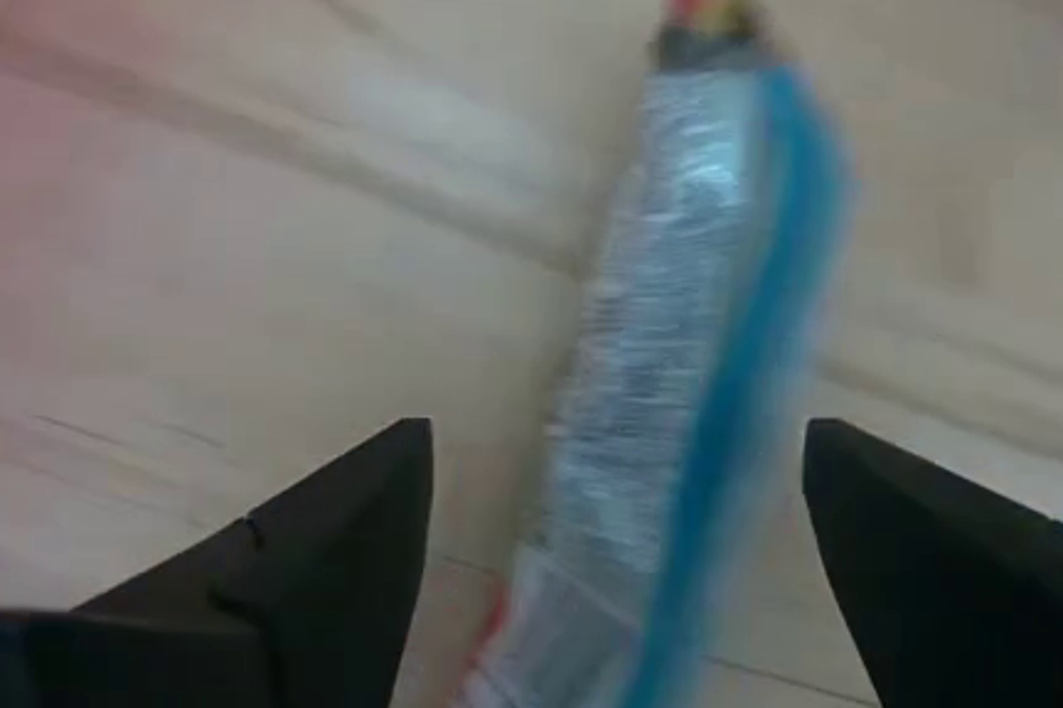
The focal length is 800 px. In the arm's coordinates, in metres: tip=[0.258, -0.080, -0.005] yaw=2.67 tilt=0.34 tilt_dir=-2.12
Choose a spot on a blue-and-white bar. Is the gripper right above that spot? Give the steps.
Blue-and-white bar: at (677, 379)
Where the gripper would land: (620, 447)
Gap right in the picture ≈ 0.006 m
Gap up in the picture ≈ 0.010 m
Picture right, in the arm's axes = (cos(yaw), sin(yaw)) = (cos(2.67), sin(2.67)) = (-0.891, 0.454)
Picture up, in the arm's axes = (-sin(yaw), cos(yaw)) = (-0.454, -0.891)
Move = gap right × picture right + gap up × picture up = 0.006 × (-0.891, 0.454) + 0.010 × (-0.454, -0.891) = (-0.010, -0.006) m
Target = tip + move = (0.258, -0.080) + (-0.010, -0.006) = (0.248, -0.086) m
Distance to move = √((-0.010)² + (-0.006)²) = 0.012 m
Lined up (within 0.02 m)? 0.012 < 0.02, so yes
